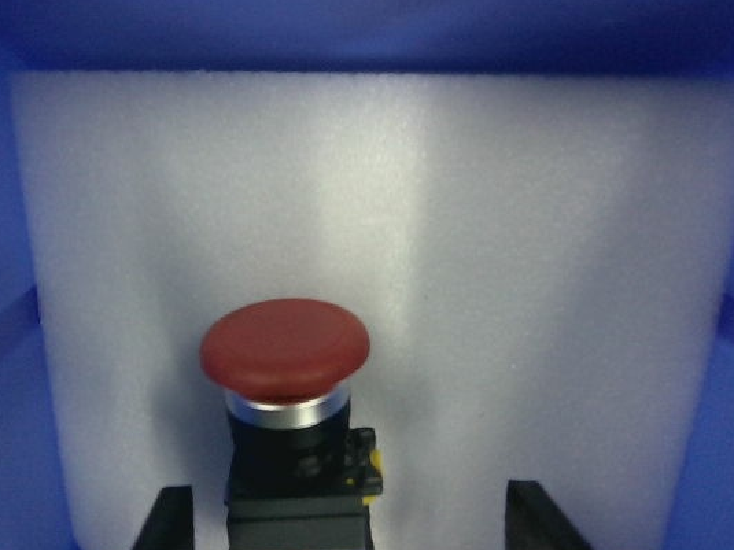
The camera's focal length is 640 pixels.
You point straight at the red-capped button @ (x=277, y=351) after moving 0.7 inches left and 1.7 inches up.
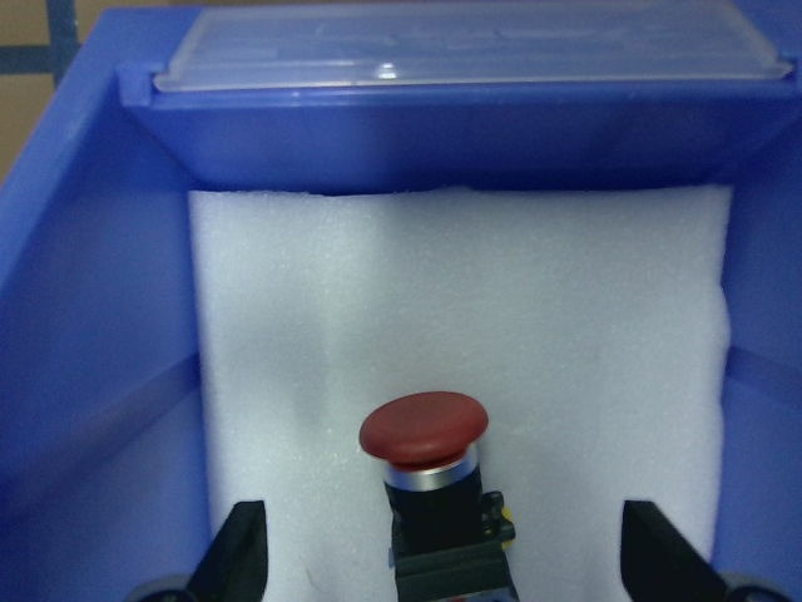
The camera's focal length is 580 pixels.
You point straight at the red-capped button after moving 0.3 inches left and 0.8 inches up.
